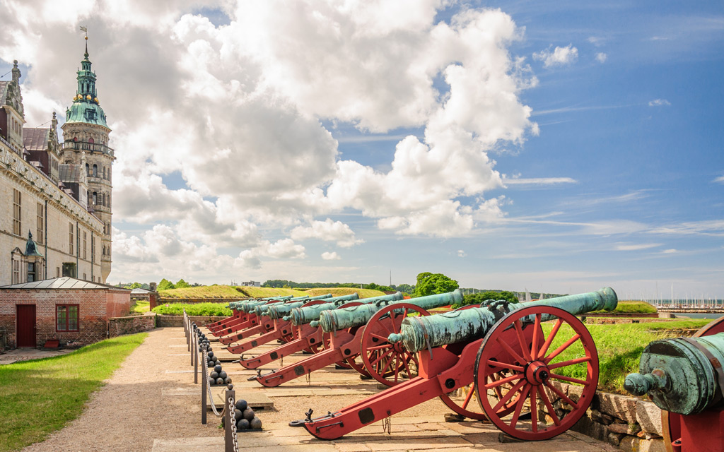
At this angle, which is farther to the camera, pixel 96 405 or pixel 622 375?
pixel 96 405

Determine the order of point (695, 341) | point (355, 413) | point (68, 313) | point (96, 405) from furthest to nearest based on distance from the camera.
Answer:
1. point (68, 313)
2. point (96, 405)
3. point (355, 413)
4. point (695, 341)

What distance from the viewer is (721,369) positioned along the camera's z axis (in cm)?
305

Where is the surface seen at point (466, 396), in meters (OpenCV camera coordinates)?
(1.62, 2.66, 8.67)

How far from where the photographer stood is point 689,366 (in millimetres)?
3094

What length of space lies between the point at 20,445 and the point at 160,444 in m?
1.60

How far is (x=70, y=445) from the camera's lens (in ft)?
20.9

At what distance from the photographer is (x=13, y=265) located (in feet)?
87.8

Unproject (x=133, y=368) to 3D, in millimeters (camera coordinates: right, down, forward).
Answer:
(-5327, 3318, 12984)

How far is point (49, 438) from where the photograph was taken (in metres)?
6.63

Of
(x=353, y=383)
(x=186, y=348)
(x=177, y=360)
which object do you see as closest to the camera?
(x=353, y=383)

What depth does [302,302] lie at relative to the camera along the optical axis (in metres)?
14.6

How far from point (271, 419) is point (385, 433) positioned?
69.1 inches

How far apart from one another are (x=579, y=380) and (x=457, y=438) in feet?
4.94

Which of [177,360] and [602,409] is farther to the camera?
[177,360]

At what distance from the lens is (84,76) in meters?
57.3

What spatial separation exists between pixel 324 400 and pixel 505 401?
3.68m

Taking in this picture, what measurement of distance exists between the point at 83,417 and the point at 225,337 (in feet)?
34.9

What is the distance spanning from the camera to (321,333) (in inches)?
450

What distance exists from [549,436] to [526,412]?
119cm

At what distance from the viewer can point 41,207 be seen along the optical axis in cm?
3173

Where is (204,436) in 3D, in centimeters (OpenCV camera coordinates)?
(-186, 248, 658)

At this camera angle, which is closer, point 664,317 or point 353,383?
point 353,383
